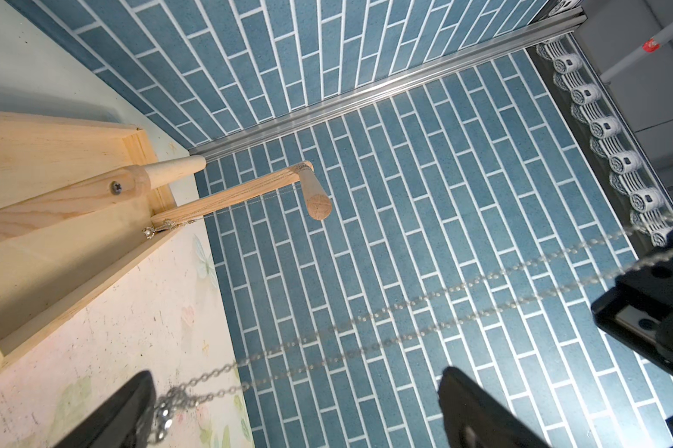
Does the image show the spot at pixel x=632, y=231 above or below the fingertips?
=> Above
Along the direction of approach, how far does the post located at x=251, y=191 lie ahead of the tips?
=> Approximately 12.0 inches
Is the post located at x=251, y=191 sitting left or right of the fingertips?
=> Left
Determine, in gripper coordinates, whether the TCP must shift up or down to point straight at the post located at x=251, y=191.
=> Down
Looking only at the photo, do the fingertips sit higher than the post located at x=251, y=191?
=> No
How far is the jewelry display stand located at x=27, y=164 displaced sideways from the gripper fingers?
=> 9.5 inches to the left
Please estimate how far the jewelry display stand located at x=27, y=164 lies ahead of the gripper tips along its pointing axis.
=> Approximately 7.3 inches
